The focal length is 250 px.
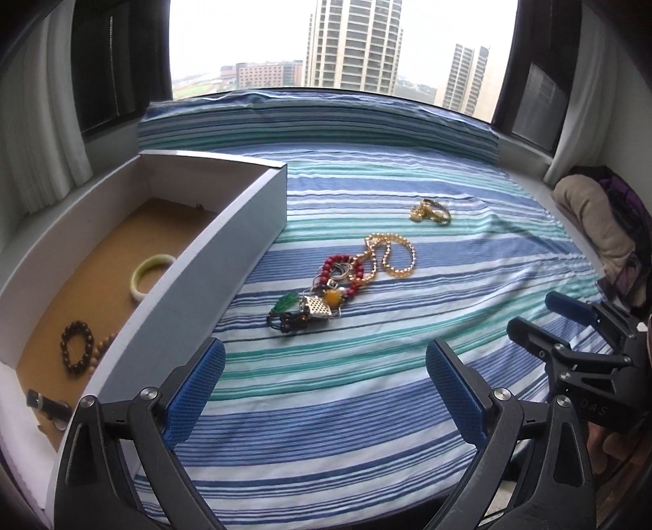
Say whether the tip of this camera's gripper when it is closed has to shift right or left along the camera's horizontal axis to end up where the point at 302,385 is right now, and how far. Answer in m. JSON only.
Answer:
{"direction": "left", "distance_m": 0.021}

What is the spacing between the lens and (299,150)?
57.9cm

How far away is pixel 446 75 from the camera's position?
654 millimetres

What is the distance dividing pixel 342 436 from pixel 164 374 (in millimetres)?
170

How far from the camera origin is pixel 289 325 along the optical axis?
0.849 ft

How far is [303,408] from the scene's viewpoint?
8.20 inches

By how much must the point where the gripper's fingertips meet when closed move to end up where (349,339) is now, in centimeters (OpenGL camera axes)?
(2.8, -4.0, -13.1)

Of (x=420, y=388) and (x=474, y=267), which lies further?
(x=474, y=267)

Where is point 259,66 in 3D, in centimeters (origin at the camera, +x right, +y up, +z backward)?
(-20.4, 64.2, -58.6)

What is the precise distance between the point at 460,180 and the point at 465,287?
39.7cm

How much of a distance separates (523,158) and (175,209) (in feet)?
4.19

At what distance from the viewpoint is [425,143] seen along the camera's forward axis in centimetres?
68.2

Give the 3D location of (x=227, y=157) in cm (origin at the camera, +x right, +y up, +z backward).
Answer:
(-13.6, 15.9, -31.3)

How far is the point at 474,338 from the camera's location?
268 millimetres

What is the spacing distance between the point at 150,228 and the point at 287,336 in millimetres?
306

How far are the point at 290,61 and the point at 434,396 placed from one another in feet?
2.96

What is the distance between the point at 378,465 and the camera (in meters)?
0.17

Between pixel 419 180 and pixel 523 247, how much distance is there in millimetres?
286

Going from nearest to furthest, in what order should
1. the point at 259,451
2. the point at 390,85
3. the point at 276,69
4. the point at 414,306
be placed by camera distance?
the point at 259,451, the point at 414,306, the point at 276,69, the point at 390,85

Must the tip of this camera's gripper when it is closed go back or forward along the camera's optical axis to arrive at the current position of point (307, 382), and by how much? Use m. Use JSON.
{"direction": "forward", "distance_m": 0.096}

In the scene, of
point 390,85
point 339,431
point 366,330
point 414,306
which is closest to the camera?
point 339,431

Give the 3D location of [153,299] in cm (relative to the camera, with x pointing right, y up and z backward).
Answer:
(-12.7, -2.3, -15.6)

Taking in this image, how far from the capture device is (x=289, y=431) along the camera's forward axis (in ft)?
0.63

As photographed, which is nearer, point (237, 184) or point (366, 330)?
point (366, 330)

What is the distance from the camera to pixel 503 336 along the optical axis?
10.71 inches

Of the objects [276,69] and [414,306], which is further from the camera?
[276,69]

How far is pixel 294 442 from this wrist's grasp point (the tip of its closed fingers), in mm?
133
